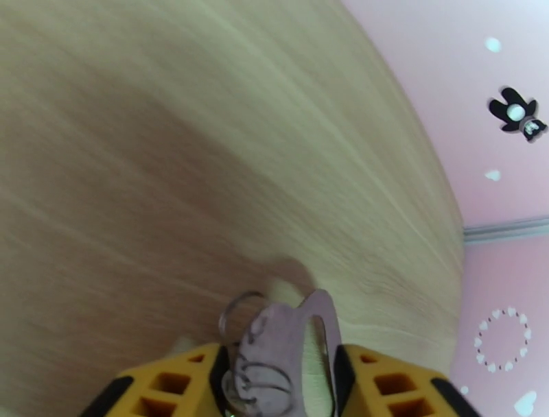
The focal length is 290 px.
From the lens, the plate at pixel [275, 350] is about 90 millimetres away.
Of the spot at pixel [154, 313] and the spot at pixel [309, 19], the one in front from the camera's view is the spot at pixel [154, 313].
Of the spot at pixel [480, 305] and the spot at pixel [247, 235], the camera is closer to the spot at pixel [247, 235].
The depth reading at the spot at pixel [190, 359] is 76 millimetres.
